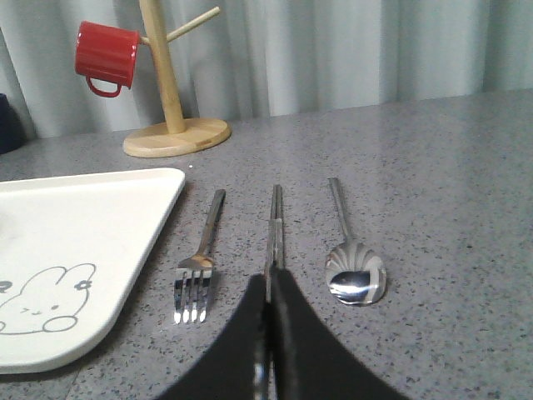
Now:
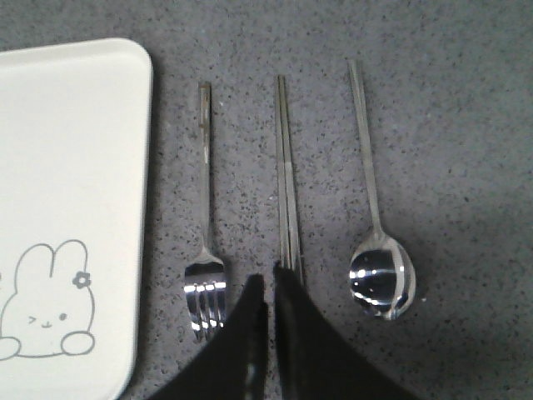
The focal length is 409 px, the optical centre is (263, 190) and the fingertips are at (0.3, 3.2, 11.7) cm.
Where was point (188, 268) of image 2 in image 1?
[182, 263]
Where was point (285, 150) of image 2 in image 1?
[277, 213]
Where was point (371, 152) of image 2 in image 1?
[347, 216]
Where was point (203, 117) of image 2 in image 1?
[216, 203]
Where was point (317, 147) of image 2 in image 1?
[303, 215]
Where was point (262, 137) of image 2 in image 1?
[260, 212]
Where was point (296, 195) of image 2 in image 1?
[284, 237]
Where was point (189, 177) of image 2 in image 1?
[196, 232]
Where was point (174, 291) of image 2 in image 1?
[164, 292]
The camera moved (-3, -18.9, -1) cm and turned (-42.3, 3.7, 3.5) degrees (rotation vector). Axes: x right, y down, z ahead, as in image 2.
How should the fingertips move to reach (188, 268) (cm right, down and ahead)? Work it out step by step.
Match in image 1: (182, 263)
Lens distortion: small
Corrected for the turn = (182, 263) rotated by (42.3, -3.7, -3.5) degrees = (132, -61)
Parallax in y = -61 - 268 = -329 px
Pixels from centre = -61 - 190 = -251 px
Depth = (focal length * move down - pixels from centre * move ahead) / parallax = (409 * (-18.9) - (-251) * (-1)) / (-329) = (-7730.1 - 251) / (-329) = -7981.1 / (-329) = 24.3 cm
Right of the camera = (x - centre x) * depth / focal length = (188 - 263) * 24.3 / 409 = -4.5 cm
Down from the camera = (y - centre y) * depth / focal length = (268 - 190) * 24.3 / 409 = 4.6 cm
From the fingertips = (right, down, depth) - fingertips = (-4.5, 4.6, 24.3) - (0.3, 3.2, 11.7) = (-4.8, 1.4, 12.6) cm
Between the fingers? no
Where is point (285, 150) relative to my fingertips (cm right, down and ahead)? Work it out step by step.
Match in image 1: (277, 213)
Lens distortion: small
Corrected for the turn = (277, 213) rotated by (42.3, -3.7, -3.5) degrees = (240, -142)
Parallax in y = -142 - 150 = -292 px
Pixels from centre = -142 - 190 = -332 px
Depth = (focal length * move down - pixels from centre * move ahead) / parallax = (409 * (-18.9) - (-332) * (-1)) / (-292) = (-7730.1 - 332) / (-292) = -8062.1 / (-292) = 27.6 cm
Right of the camera = (x - centre x) * depth / focal length = (285 - 263) * 27.6 / 409 = 1.5 cm
Down from the camera = (y - centre y) * depth / focal length = (150 - 190) * 27.6 / 409 = -2.7 cm
From the fingertips = (right, down, depth) - fingertips = (1.5, -2.7, 27.6) - (0.3, 3.2, 11.7) = (1.2, -5.9, 15.9) cm
Between the fingers? no
